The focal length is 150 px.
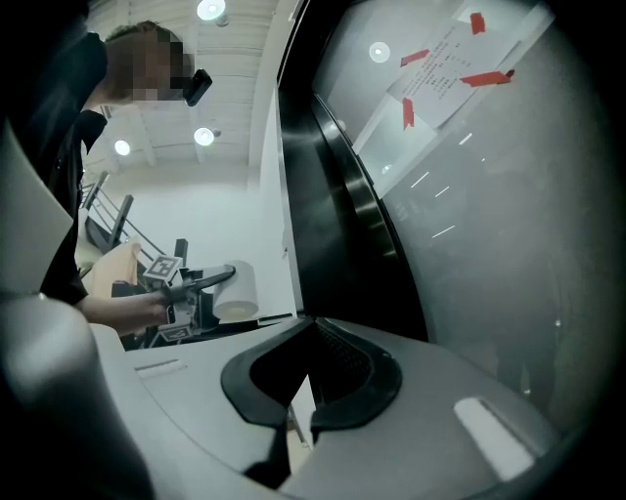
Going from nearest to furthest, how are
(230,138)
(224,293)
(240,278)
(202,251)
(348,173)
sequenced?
(224,293) < (240,278) < (348,173) < (202,251) < (230,138)

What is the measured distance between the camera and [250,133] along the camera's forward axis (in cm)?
327.1

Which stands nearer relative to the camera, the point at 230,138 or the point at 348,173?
the point at 348,173

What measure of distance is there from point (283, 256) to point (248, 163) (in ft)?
16.043

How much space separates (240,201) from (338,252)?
4134 mm

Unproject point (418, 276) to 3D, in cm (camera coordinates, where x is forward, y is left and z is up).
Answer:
(28.7, -23.4, -6.7)

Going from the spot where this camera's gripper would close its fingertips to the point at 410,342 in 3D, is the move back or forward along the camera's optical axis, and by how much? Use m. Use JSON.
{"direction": "back", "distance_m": 0.045}

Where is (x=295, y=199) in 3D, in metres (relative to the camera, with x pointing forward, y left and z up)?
(0.399, 0.049, 0.132)

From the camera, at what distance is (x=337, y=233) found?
39.6 centimetres

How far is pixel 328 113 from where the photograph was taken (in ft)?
1.857

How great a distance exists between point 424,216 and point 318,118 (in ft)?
2.548

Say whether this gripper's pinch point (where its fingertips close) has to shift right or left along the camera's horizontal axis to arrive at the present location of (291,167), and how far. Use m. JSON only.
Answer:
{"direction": "left", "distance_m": 0.063}

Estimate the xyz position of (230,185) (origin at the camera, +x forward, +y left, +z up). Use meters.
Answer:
(3.848, 2.452, 1.837)

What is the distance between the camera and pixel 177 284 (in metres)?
0.207

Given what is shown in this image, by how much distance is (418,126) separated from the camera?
0.235 metres

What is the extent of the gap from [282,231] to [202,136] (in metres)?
4.390

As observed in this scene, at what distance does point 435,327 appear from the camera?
0.779ft

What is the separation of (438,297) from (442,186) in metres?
0.224

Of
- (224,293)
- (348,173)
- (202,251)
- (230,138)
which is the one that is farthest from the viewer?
(230,138)

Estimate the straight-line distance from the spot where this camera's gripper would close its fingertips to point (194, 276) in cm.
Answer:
25.5

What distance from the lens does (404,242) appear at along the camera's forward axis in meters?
0.320

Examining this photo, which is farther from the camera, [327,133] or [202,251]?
[202,251]

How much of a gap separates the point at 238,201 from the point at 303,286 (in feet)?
13.725

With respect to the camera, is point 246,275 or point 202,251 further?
point 202,251

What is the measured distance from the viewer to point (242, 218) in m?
3.555

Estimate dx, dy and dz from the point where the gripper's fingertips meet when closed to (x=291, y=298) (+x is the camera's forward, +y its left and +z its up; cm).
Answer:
(49.7, 8.4, -16.5)

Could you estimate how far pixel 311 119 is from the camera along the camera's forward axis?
0.669 m
